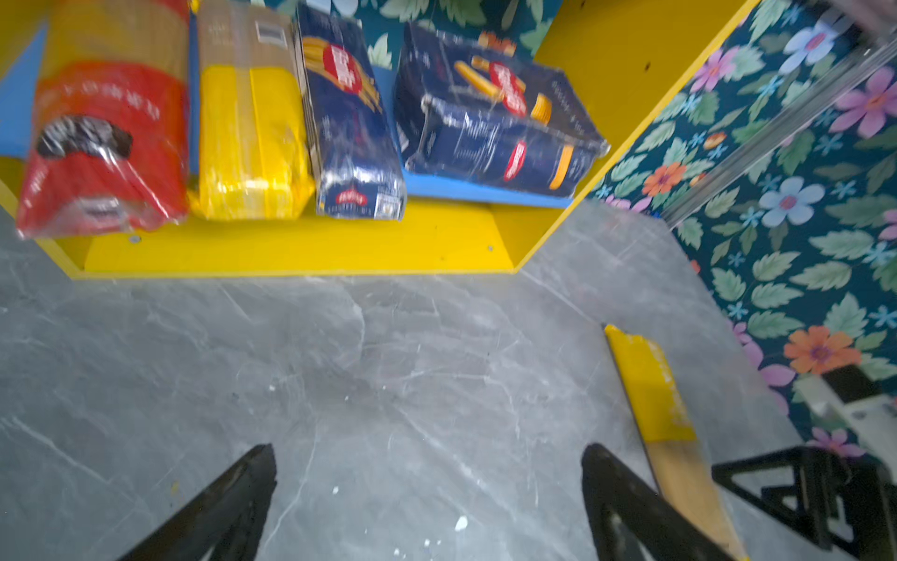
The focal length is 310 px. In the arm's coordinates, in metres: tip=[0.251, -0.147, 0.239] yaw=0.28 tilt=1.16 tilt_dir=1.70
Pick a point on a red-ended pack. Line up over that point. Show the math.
Red-ended pack: at (107, 156)
Going straight down, the gripper lands at: (336, 519)
Offset right in the picture ~ -0.159 m
Offset up in the picture ~ 0.130 m
Picture right, in the arm's axes = (cos(yaw), sin(yaw)) = (cos(0.28), sin(0.28)) = (0.961, 0.276)
Picture up, in the arm's axes = (-sin(yaw), cos(yaw)) = (-0.276, 0.961)
Move = offset right * picture right + offset up * picture up = -0.159 * (0.961, 0.276) + 0.130 * (-0.276, 0.961) = (-0.189, 0.081) m
Target = tip + move = (0.251, -0.147) + (-0.189, 0.081) = (0.062, -0.066) m
Distance to move = sqrt((-0.189)**2 + 0.081**2) = 0.206 m
Lined up before the move (within 0.02 m)? 0.206 >= 0.02, so no
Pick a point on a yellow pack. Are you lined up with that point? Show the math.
Yellow pack: at (257, 182)
Going straight down, the gripper lands at: (336, 519)
Offset right in the picture ~ -0.097 m
Offset up in the picture ~ 0.153 m
Picture right, in the arm's axes = (cos(yaw), sin(yaw)) = (cos(0.28), sin(0.28)) = (0.961, 0.276)
Picture up, in the arm's axes = (-sin(yaw), cos(yaw)) = (-0.276, 0.961)
Move = offset right * picture right + offset up * picture up = -0.097 * (0.961, 0.276) + 0.153 * (-0.276, 0.961) = (-0.135, 0.120) m
Target = tip + move = (0.251, -0.147) + (-0.135, 0.120) = (0.116, -0.027) m
Distance to move = sqrt((-0.135)**2 + 0.120**2) = 0.181 m
Lined up (within 0.02 m)? 0.181 >= 0.02, so no
